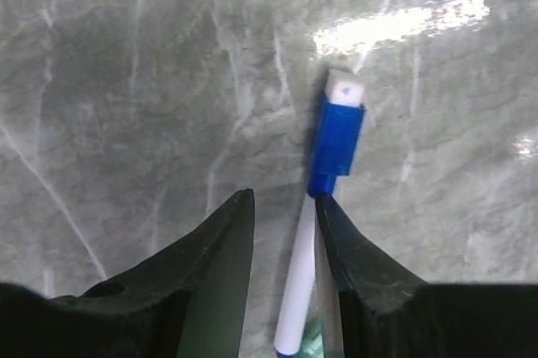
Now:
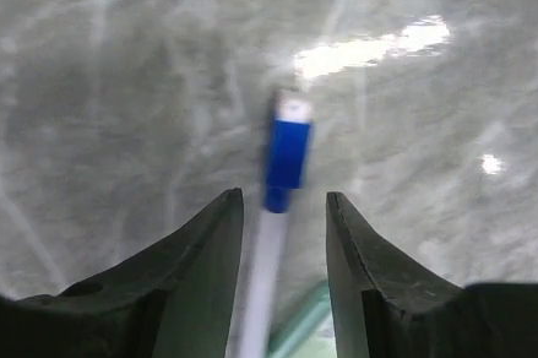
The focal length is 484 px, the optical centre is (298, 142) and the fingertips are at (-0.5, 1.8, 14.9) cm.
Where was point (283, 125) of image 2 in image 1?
[333, 108]
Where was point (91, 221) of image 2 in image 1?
[128, 202]
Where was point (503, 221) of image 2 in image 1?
out of view
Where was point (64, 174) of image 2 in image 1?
[101, 153]
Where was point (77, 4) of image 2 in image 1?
out of view
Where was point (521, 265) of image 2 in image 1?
out of view
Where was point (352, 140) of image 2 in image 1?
[403, 125]
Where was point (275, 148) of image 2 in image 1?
[323, 133]
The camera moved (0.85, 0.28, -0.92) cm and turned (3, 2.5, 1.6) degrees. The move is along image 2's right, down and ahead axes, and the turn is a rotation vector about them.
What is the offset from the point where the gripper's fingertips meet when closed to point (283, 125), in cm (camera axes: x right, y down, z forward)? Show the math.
Match in image 1: (333, 108)
Lens distortion: small
Without the rotation = (333, 108) rotated by (-3, -2.5, -1.6) degrees = (311, 133)
Disparity in x = 311 - 283 = 28 px
Pixels from centre = 311 - 298 = 13 px
Depth = (focal length × move right - pixels from centre × move ahead) / disparity = (484 × 0.85 - 13 × (-0.92)) / 28 = (411.4 - (-11.96)) / 28 = 423.36 / 28 = 15.1 cm
Right of the camera = (x - centre x) × depth / focal length = (283 - 298) × 15.1 / 484 = -0.5 cm
Down from the camera = (y - centre y) × depth / focal length = (125 - 142) × 15.1 / 484 = -0.5 cm
Offset = (right, down, depth) - fingertips = (-0.5, -0.5, 15.1) - (-0.5, 1.8, 14.9) = (0.0, -2.3, 0.2) cm
Between the fingers? no
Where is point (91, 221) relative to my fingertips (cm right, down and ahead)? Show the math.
Match in image 1: (128, 202)
Lens distortion: small
Without the rotation = (128, 202) rotated by (-3, -2.5, -1.6) degrees = (105, 234)
Disparity in x = 105 - 91 = 14 px
Pixels from centre = 105 - 298 = -193 px
Depth = (focal length × move right - pixels from centre × move ahead) / disparity = (484 × 0.85 - (-193) × (-0.92)) / 14 = (411.4 - 177.56) / 14 = 233.84 / 14 = 16.7 cm
Right of the camera = (x - centre x) × depth / focal length = (91 - 298) × 16.7 / 484 = -7.1 cm
Down from the camera = (y - centre y) × depth / focal length = (221 - 142) × 16.7 / 484 = 2.7 cm
Offset = (right, down, depth) - fingertips = (-7.1, 2.7, 16.7) - (-0.5, 1.8, 14.9) = (-6.6, 0.9, 1.8) cm
Between the fingers? no
